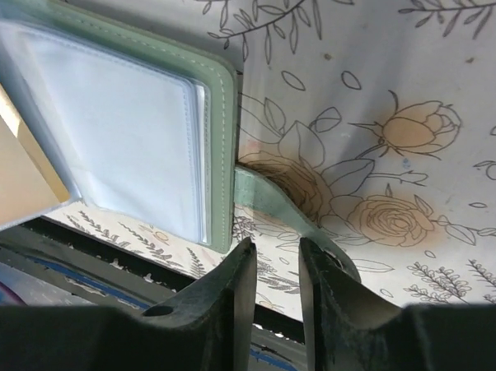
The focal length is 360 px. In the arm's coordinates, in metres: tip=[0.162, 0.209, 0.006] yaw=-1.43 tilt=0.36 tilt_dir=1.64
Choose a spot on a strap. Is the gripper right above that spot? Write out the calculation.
Strap: pixel (259, 195)
Going straight down, the gripper lands at: (281, 236)
Error right in the picture ≈ -0.008 m
Error up in the picture ≈ 0.025 m
Picture right, in the arm's axes = (cos(yaw), sin(yaw)) = (cos(-1.43), sin(-1.43)) = (0.140, -0.990)
Picture up, in the arm's axes = (-sin(yaw), cos(yaw)) = (0.990, 0.140)
Move = error right × picture right + error up × picture up = -0.008 × (0.140, -0.990) + 0.025 × (0.990, 0.140) = (0.024, 0.011) m
Goal = tip + move = (0.162, 0.209) + (0.024, 0.011) = (0.186, 0.220) m
Distance to move = √(0.024² + 0.011²) = 0.026 m
Lined up (within 0.02 m)? 0.026 ≥ 0.02, so no
